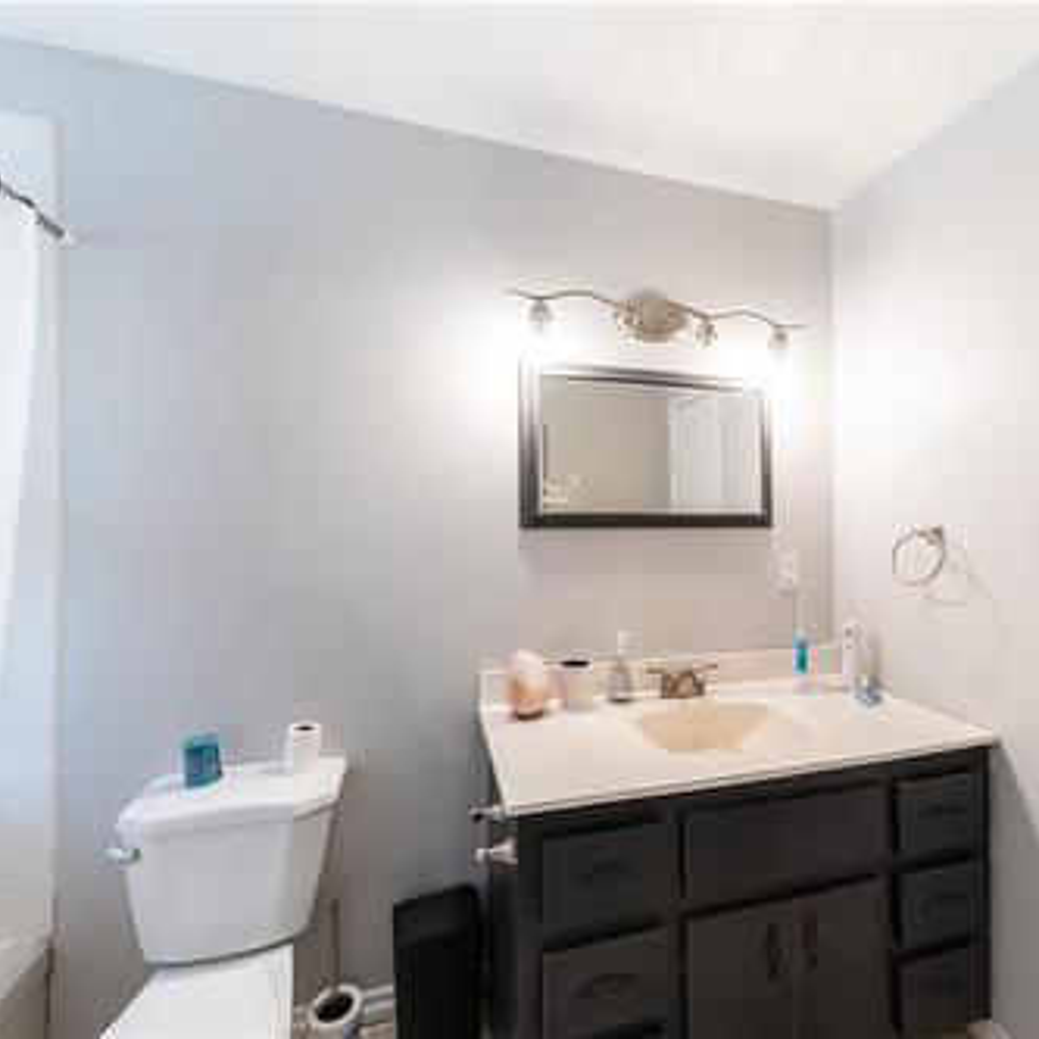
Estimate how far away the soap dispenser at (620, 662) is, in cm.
167.1
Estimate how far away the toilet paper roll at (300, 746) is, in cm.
139.9
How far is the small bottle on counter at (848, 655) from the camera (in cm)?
178.5
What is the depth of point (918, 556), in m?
1.628
